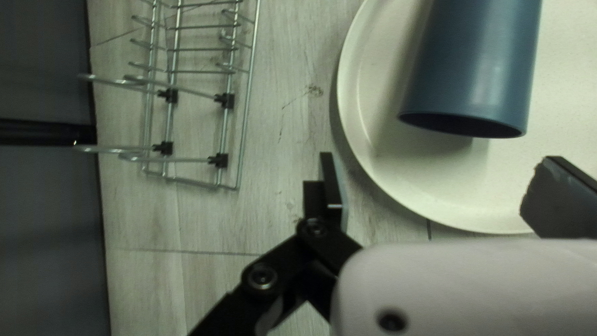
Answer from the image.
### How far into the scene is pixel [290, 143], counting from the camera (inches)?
approximately 14.2 inches

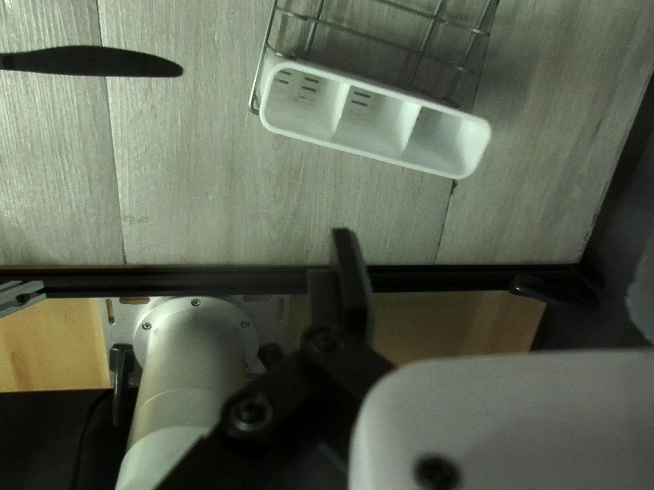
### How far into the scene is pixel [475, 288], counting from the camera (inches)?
approximately 20.4 inches

